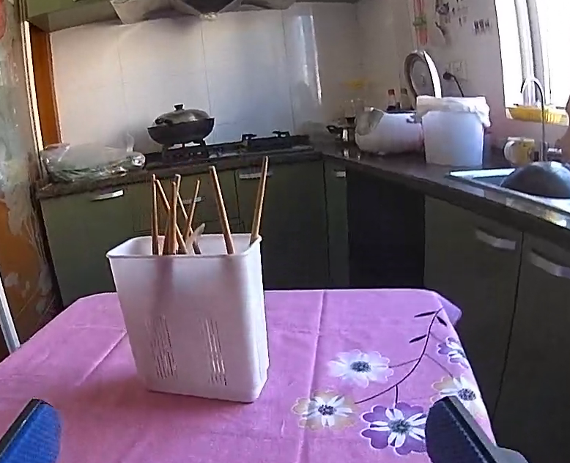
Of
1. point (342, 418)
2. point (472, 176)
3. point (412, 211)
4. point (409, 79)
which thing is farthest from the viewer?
point (409, 79)

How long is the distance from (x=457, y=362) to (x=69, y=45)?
7.991 ft

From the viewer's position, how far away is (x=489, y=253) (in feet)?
2.973

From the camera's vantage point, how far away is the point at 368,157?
1656 mm

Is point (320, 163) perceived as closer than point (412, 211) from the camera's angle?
No

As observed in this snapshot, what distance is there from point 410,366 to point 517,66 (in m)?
1.502

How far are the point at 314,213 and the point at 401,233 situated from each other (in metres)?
0.753

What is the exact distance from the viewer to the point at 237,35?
2.328 metres

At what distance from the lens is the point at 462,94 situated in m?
1.750

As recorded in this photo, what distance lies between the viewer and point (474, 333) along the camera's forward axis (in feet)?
3.262

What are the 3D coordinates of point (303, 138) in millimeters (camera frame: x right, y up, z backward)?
(106, 507, -2419)

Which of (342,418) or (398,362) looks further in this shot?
(398,362)

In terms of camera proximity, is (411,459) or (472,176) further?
(472,176)

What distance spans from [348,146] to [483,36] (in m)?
0.814

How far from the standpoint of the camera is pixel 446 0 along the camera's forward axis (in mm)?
1703

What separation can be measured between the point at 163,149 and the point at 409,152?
3.811ft

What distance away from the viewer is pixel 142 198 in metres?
1.881

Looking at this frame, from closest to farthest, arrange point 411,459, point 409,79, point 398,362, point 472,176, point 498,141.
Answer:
1. point 411,459
2. point 398,362
3. point 472,176
4. point 498,141
5. point 409,79

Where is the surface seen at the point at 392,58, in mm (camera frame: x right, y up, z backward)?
(560, 891, -2157)

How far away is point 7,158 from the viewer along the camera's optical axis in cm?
153.9

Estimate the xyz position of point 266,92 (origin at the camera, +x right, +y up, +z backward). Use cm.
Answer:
(-9.2, 77.4, -243.5)

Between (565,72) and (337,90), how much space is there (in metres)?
1.399

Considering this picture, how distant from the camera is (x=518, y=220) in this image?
79.6cm
